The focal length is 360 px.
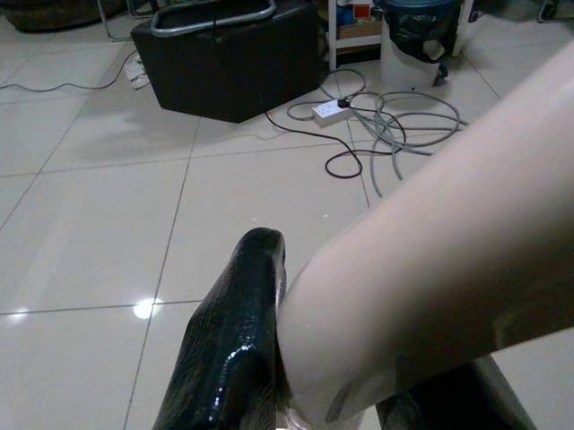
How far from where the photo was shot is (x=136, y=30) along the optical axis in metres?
1.21

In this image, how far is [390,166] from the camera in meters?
1.07

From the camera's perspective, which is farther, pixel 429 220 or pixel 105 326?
pixel 105 326

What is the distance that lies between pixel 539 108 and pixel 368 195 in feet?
3.14

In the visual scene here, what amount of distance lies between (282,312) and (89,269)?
40.52 inches

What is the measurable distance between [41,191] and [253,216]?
72.2 centimetres

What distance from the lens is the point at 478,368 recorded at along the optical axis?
0.08 metres

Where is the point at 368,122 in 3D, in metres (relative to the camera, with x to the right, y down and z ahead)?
(0.272, -0.304, 1.221)

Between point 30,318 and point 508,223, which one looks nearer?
point 508,223

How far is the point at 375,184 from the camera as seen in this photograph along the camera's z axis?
40.54 inches

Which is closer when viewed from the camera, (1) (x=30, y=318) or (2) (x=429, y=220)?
(2) (x=429, y=220)

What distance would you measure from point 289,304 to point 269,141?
1175mm

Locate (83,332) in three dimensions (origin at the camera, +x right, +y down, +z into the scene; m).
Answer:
(-0.462, 0.272, 0.836)

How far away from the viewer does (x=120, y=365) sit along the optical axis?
2.555 feet

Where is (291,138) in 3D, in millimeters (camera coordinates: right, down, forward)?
(15, -248, 1213)

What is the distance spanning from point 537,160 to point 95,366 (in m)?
0.92

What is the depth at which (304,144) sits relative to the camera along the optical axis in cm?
118.4

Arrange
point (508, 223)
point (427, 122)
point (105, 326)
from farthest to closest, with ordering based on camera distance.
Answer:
point (427, 122) > point (105, 326) > point (508, 223)

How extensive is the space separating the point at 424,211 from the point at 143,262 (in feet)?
3.17

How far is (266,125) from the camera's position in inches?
50.19

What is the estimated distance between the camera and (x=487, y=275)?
0.07 m

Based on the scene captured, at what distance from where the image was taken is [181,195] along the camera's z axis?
3.560ft

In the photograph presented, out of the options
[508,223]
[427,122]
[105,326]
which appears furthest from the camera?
[427,122]
